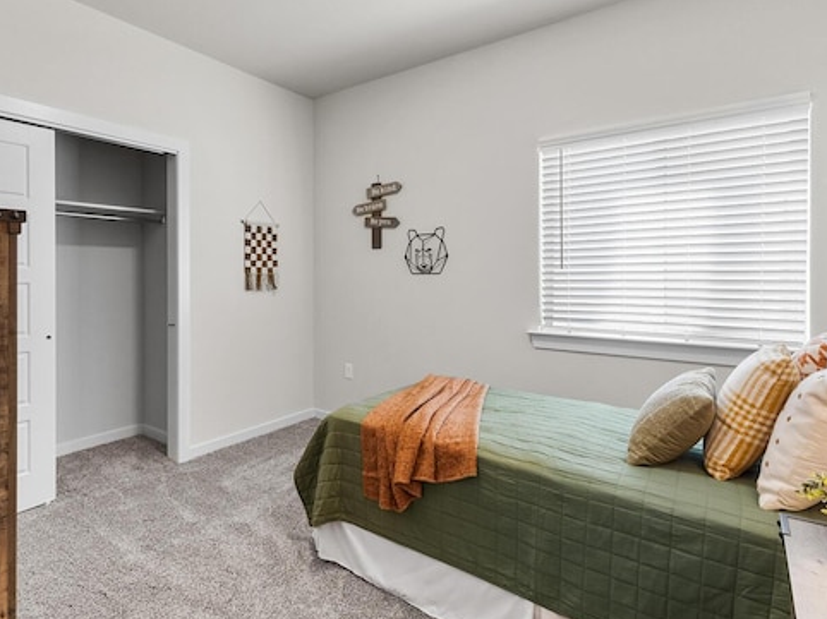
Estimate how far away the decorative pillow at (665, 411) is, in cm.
164.7
